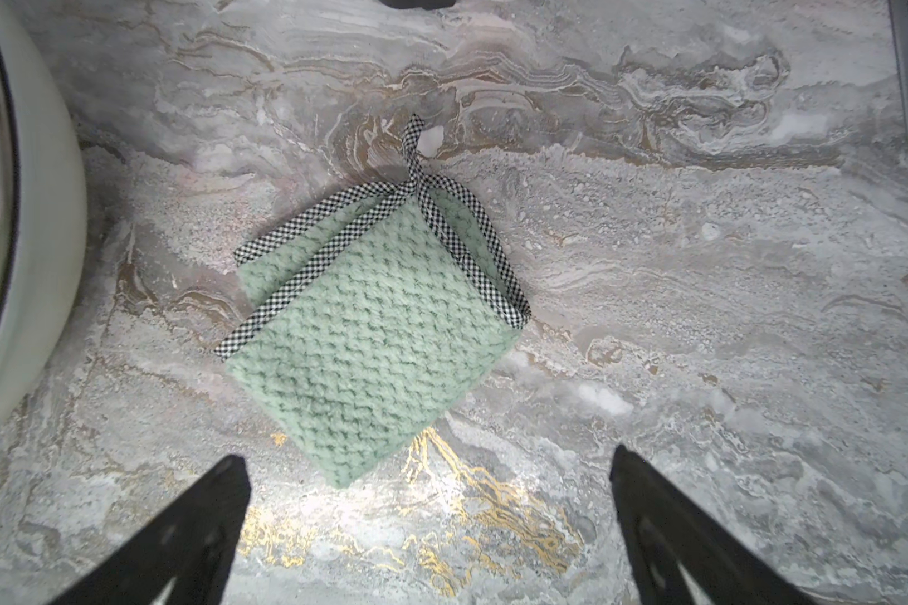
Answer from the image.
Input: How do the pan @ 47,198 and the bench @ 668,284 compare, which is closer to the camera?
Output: The pan
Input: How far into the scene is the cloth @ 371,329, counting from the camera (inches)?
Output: 8.2 in
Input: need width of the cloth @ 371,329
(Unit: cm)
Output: 15.6 cm
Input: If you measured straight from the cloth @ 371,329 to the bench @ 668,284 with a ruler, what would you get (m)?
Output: 0.178 m
